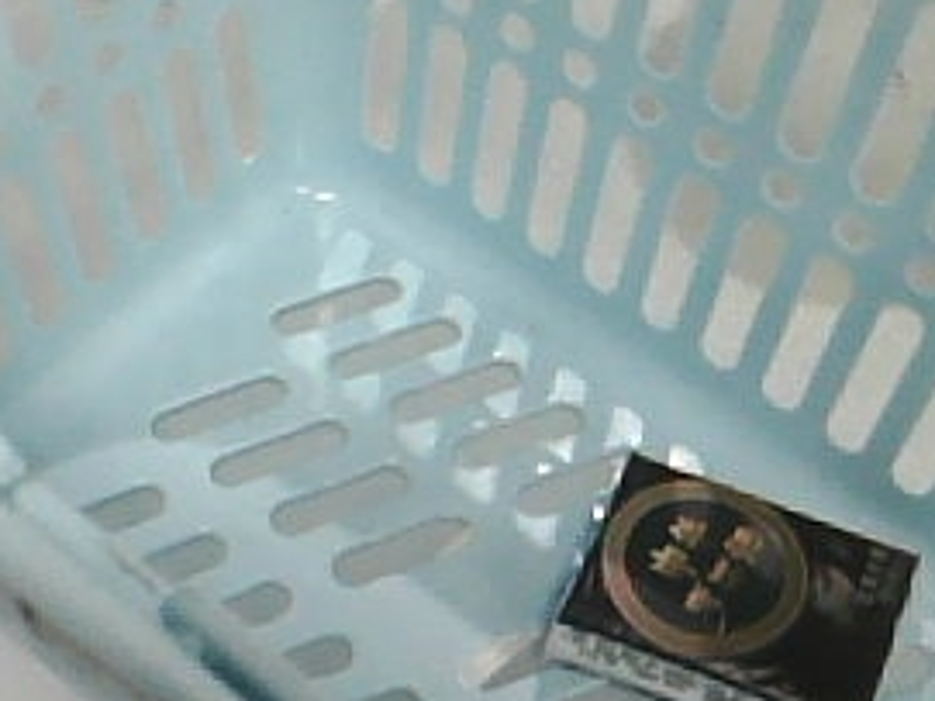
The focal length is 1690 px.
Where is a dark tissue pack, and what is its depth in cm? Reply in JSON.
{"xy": [733, 606], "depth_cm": 39.7}
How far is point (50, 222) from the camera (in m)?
0.422
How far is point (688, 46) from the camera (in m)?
0.375
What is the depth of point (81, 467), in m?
0.446
